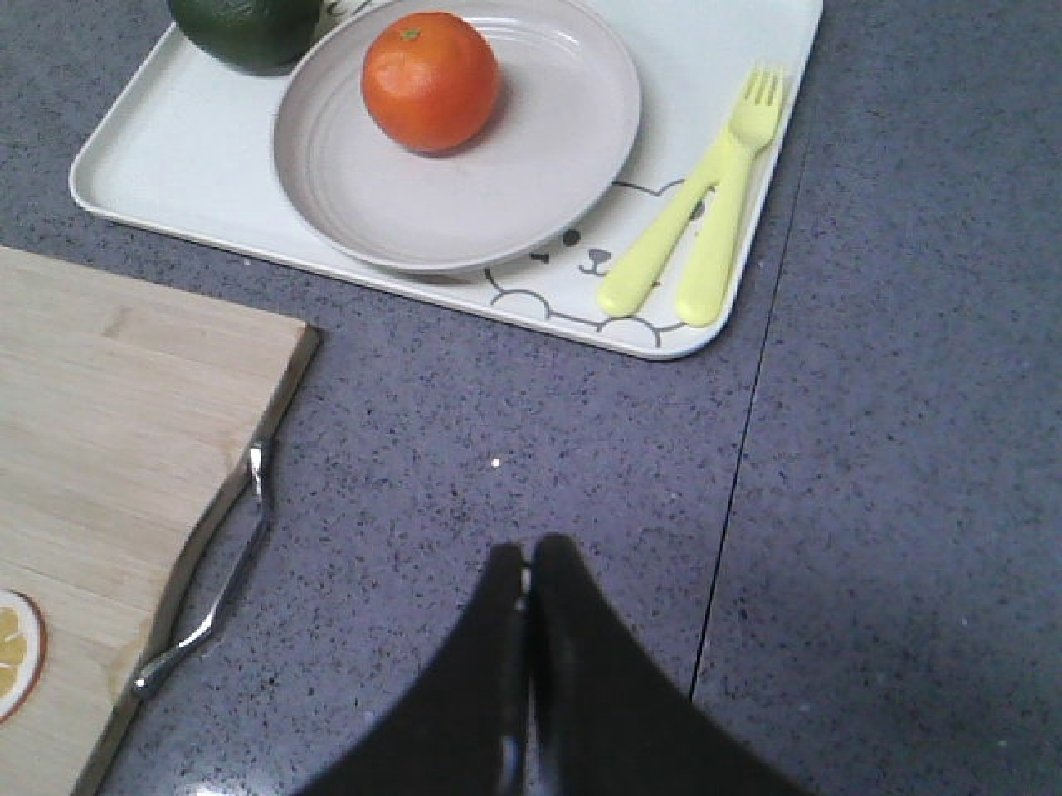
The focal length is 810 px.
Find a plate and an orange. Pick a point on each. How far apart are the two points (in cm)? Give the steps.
Plate: pixel (477, 206), depth ≈ 43.5 cm
Orange: pixel (428, 75), depth ≈ 40.3 cm
Difference in the image plane ≈ 6.1 cm
Depth difference = 43.5 − 40.3 = 3.2 cm
Total distance = √(difference in the image plane² + depth difference²) = √(6.1² + 3.2²) = 6.9 cm
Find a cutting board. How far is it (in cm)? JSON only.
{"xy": [141, 388], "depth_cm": 39.4}
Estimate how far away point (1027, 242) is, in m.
0.394
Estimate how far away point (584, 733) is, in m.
0.070
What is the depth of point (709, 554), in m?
0.345
